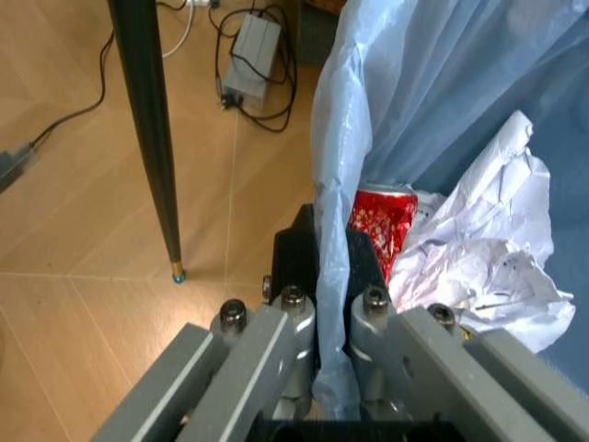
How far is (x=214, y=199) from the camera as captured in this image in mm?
861

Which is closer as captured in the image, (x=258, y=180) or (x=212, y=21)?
(x=258, y=180)

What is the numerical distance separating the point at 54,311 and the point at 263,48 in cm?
80.8

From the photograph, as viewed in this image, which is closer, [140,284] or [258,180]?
[140,284]

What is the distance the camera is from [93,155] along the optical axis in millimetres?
849

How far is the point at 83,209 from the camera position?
31.49 inches

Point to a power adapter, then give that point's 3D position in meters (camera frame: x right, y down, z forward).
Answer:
(252, 43), at (-0.140, -0.437, 0.983)

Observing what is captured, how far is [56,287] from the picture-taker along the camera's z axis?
73.3 centimetres

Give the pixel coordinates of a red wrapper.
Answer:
[383,219]

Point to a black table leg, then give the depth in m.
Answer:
[147,137], 0.409 m

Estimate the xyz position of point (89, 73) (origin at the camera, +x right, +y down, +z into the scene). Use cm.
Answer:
(-64.3, -34.6, 92.5)

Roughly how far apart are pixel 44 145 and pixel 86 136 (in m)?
0.108

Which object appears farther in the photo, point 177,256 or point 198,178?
point 198,178

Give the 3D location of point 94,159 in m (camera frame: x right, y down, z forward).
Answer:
(-0.574, -0.131, 0.846)

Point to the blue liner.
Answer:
[415, 102]

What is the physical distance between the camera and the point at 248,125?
947 mm

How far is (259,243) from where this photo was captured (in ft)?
2.764

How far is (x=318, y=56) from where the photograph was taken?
3.370 ft

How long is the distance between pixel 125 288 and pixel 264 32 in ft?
2.399

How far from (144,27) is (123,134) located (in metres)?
0.669

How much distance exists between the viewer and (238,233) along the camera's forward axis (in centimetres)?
84.2
